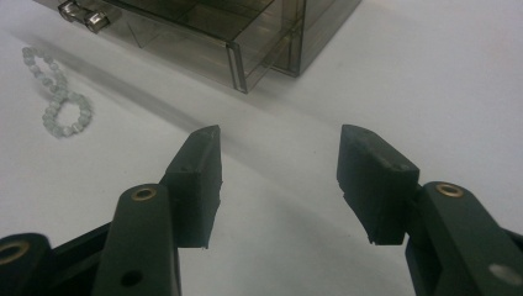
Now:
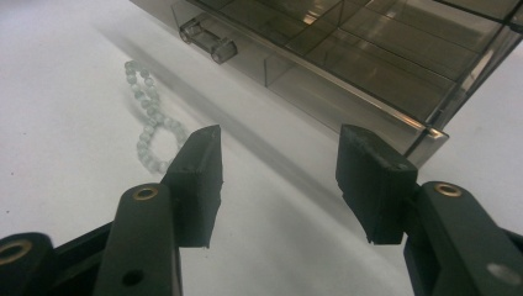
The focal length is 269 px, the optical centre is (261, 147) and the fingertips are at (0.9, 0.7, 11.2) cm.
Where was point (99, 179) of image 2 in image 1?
[8, 150]
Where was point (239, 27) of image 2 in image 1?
[108, 1]
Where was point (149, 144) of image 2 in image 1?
[56, 117]
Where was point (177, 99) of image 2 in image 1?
[83, 79]
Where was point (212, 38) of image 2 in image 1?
[87, 12]
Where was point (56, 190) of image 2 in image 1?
out of view
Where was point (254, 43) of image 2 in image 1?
[123, 13]
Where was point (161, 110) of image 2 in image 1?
[67, 88]
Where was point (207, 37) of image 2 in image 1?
[84, 13]
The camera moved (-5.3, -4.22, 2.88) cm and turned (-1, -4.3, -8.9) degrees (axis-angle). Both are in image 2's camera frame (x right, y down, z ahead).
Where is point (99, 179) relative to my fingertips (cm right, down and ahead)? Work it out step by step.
In image 1: (8, 150)
Lens distortion: small
With the camera's turn undone = (8, 150) rotated by (1, 4.3, 8.9) degrees = (46, 110)
Shift in y = 110 - 179 = -69 px
Pixels from centre = 110 - 147 = -37 px
Depth = (focal length · move down - pixels from centre · move ahead) / shift = (269 · (-4.22) - (-37) · 2.88) / (-69) = (-1135.18 - (-106.56)) / (-69) = -1028.62 / (-69) = 14.9 cm
Right of the camera = (x - centre x) · depth / focal length = (99 - 261) · 14.9 / 269 = -9.0 cm
Down from the camera = (y - centre y) · depth / focal length = (179 - 147) · 14.9 / 269 = 1.8 cm
From the fingertips = (right, down, depth) - fingertips = (-9.0, 1.8, 14.9) - (0.9, 0.7, 11.2) = (-9.9, 1.1, 3.7) cm
Between the fingers? no
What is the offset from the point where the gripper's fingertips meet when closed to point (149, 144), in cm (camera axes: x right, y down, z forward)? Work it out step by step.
In image 1: (56, 117)
Lens distortion: small
With the camera's turn undone = (56, 117) rotated by (1, 4.3, 8.9) degrees = (93, 86)
Shift in y = 86 - 144 = -58 px
Pixels from centre = 86 - 147 = -61 px
Depth = (focal length · move down - pixels from centre · move ahead) / shift = (269 · (-4.22) - (-61) · 2.88) / (-58) = (-1135.18 - (-175.68)) / (-58) = -959.5 / (-58) = 16.5 cm
Right of the camera = (x - centre x) · depth / focal length = (149 - 261) · 16.5 / 269 = -6.9 cm
Down from the camera = (y - centre y) · depth / focal length = (144 - 147) · 16.5 / 269 = -0.2 cm
From the fingertips = (right, down, depth) - fingertips = (-6.9, -0.2, 16.5) - (0.9, 0.7, 11.2) = (-7.8, -0.9, 5.3) cm
Between the fingers? no
